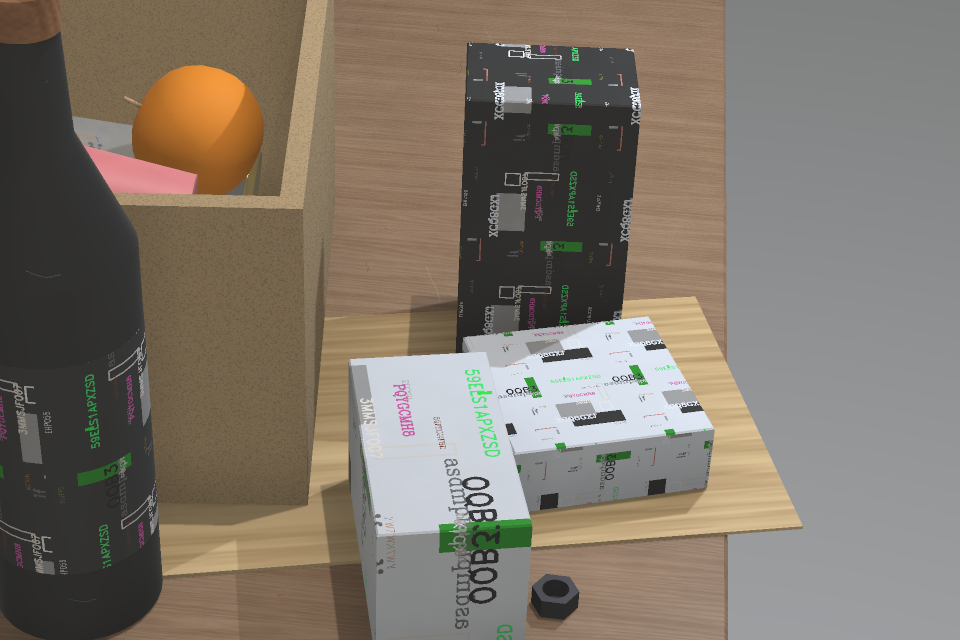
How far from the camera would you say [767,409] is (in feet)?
7.723

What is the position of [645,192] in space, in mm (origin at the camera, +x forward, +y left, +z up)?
(1221, -106, 82)

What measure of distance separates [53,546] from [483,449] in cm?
19.5

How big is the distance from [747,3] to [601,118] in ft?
8.182

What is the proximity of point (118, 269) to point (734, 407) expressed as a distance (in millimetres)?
388

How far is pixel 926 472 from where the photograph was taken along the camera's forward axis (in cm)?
225.9

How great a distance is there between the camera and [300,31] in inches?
43.89

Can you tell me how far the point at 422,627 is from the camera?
844 mm

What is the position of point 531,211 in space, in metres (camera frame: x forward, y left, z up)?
(0.995, -0.027, 0.057)

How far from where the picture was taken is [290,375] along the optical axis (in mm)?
898

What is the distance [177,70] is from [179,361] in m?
0.194

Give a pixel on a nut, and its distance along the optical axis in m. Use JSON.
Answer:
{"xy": [555, 589], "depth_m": 0.893}

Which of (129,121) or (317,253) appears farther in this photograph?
(129,121)

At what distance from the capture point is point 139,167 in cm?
95.5

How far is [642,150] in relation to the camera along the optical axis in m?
1.268

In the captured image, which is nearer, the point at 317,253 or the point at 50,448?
the point at 50,448

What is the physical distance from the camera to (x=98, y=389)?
0.787m

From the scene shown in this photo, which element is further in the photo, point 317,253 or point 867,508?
point 867,508
